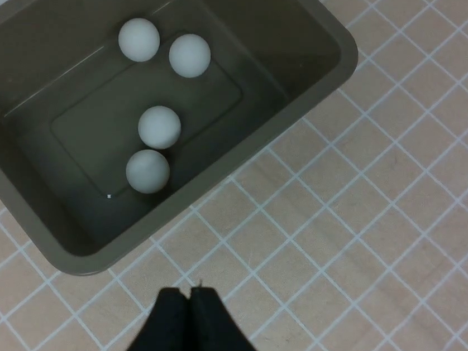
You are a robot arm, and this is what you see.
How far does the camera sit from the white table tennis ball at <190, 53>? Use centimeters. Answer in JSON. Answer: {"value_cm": 45.5}
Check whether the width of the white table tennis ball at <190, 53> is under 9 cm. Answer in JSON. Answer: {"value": true}
